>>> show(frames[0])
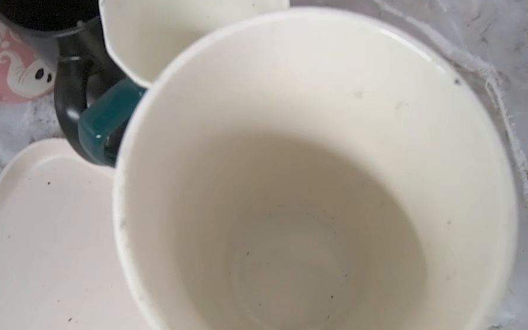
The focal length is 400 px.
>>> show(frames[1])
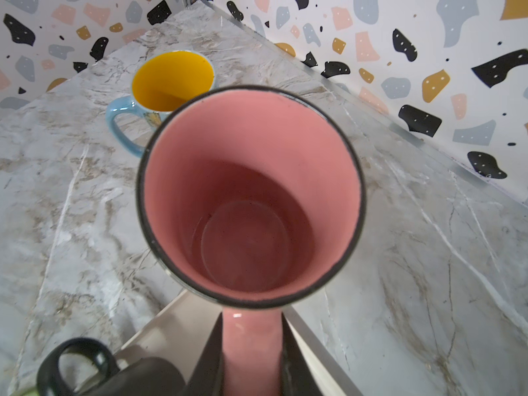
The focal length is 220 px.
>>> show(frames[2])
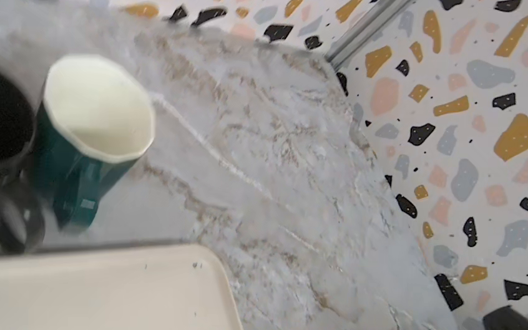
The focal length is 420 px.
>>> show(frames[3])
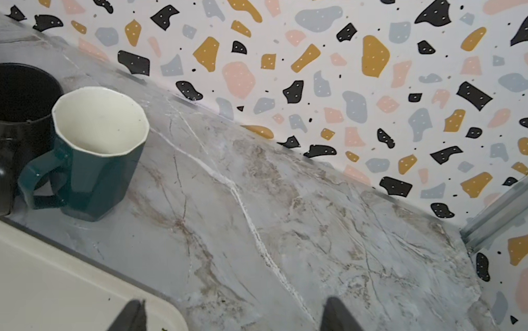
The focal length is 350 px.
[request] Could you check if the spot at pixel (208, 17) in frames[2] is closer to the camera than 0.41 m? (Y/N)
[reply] N
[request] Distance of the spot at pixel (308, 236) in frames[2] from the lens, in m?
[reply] Roughly 0.558 m
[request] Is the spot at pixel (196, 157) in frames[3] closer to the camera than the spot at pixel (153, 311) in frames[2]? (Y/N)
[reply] N
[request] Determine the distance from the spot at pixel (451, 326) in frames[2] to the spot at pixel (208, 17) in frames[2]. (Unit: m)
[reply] Roughly 0.557 m
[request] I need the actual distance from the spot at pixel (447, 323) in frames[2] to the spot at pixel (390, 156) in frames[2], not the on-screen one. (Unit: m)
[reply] Roughly 0.290 m
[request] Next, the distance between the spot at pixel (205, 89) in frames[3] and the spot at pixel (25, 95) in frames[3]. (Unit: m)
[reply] Roughly 0.286 m
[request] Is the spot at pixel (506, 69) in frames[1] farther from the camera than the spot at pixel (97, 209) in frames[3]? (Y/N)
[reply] N
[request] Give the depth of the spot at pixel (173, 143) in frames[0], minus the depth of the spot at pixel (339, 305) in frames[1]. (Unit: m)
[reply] -0.155 m
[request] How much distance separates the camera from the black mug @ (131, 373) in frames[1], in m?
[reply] Roughly 0.181 m
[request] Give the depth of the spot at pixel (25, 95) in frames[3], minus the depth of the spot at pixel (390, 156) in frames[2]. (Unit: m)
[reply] -0.510 m
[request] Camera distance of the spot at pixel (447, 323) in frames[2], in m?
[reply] Roughly 0.676 m
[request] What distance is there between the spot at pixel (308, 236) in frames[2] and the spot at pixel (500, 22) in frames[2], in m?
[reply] Roughly 0.440 m
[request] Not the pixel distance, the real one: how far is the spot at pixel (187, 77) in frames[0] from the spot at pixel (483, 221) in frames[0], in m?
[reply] Roughly 0.070 m
